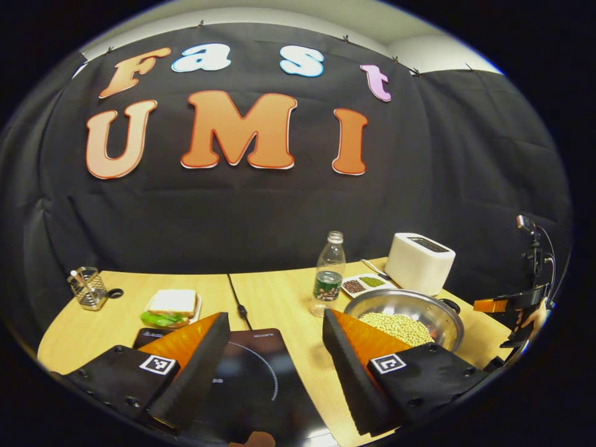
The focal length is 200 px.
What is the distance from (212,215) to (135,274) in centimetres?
35.7

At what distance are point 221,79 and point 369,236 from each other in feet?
2.822

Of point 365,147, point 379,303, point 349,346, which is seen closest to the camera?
point 349,346

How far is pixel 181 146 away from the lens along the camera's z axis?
46.8 cm

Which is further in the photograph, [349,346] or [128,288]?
[128,288]

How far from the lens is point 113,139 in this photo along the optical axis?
14.98 inches

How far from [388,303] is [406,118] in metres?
0.915

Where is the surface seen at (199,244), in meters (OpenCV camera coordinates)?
(-0.305, 0.076, 0.561)

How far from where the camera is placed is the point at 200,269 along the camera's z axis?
58.5cm

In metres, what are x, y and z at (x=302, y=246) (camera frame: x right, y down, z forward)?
(0.015, 0.092, 0.688)

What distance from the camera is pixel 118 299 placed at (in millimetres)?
332

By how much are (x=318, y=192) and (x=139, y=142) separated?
2.049 ft

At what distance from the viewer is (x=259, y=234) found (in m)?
0.624

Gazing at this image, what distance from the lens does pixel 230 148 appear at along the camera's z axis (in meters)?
0.527

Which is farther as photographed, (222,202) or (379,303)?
(222,202)

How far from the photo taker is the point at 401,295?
37.7cm

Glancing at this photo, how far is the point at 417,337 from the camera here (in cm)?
27.4
